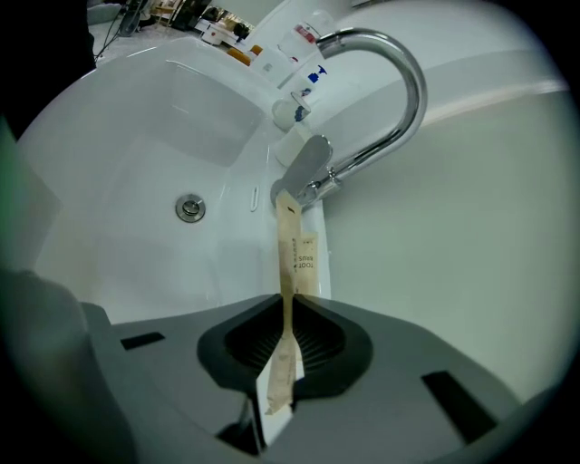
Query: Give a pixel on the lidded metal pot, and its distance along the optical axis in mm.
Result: not visible
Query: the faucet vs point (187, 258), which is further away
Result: point (187, 258)
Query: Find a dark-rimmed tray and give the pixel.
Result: not found
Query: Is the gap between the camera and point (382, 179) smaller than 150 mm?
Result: no
